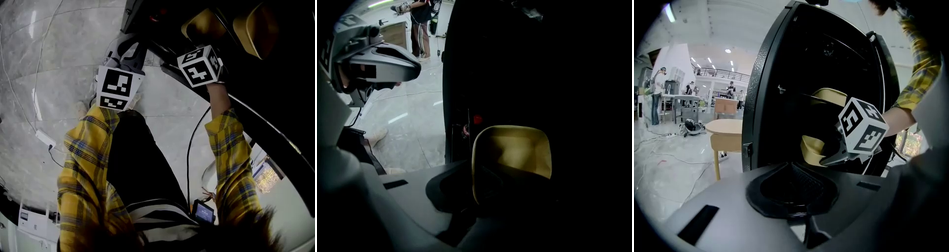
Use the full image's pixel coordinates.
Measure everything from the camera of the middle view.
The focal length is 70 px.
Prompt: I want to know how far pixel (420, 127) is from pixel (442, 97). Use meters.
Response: 0.389 m.

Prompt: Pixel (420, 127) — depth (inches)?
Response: 21.5 in.

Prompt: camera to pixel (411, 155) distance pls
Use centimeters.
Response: 44.3 cm.

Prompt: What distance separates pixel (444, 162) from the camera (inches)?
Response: 19.9 in.

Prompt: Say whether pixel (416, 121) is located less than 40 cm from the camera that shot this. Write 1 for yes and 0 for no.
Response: 0

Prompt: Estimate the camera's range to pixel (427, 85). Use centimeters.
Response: 74.2 cm.

